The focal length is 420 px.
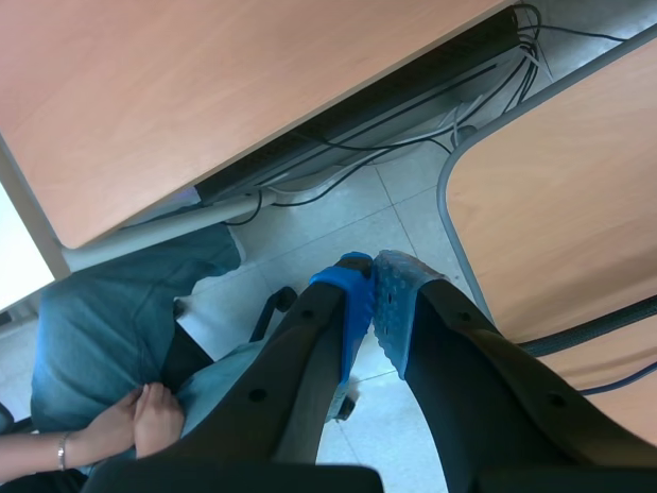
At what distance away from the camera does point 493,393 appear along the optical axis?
7.2cm

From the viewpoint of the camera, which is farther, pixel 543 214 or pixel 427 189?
pixel 427 189

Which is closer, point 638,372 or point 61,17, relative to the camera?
point 638,372

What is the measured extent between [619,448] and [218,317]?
1.35 m

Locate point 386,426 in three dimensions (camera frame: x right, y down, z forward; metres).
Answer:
(0.178, 0.548, 1.255)

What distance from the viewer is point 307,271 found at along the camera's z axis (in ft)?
3.94

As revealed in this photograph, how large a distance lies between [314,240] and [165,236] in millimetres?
501

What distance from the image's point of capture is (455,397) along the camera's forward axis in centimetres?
8.6

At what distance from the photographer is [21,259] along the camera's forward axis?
533 millimetres

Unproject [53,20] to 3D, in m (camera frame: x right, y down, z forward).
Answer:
(-0.288, -0.237, 0.442)

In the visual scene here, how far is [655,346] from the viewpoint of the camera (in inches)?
13.05

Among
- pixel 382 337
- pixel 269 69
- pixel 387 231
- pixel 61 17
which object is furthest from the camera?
pixel 387 231

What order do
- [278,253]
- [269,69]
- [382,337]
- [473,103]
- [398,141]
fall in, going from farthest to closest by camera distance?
[278,253]
[398,141]
[473,103]
[269,69]
[382,337]

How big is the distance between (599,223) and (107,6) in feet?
1.63

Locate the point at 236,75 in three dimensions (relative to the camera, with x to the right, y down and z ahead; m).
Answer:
(-0.088, -0.162, 0.400)

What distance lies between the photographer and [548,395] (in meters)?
0.07

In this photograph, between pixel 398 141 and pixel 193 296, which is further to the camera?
pixel 193 296

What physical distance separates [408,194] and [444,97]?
451 millimetres

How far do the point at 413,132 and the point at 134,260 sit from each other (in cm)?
70.4

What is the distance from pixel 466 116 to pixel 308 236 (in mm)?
511

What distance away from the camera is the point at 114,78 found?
0.44 meters

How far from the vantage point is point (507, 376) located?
70mm

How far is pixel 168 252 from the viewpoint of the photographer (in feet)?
3.31
